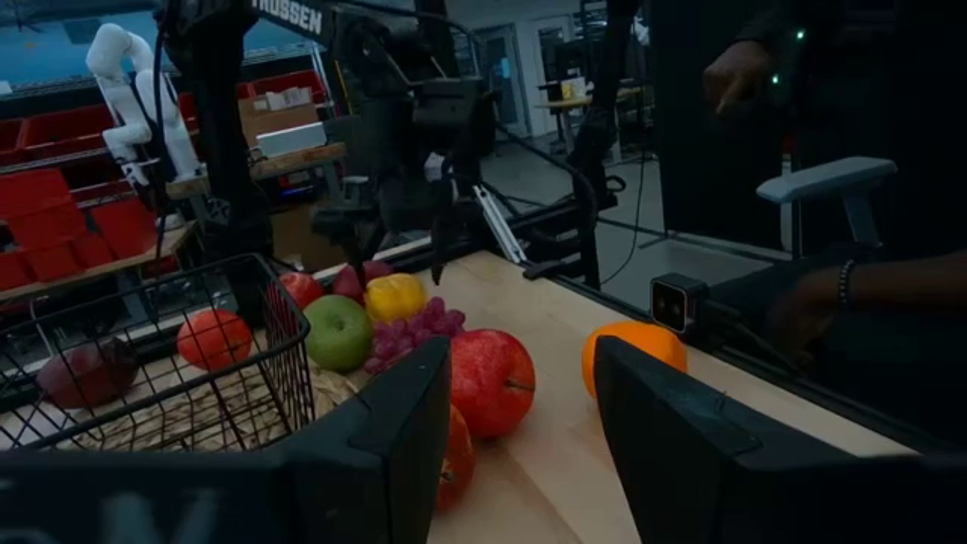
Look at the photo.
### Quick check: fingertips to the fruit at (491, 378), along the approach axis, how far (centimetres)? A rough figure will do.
About 21 cm along the axis.

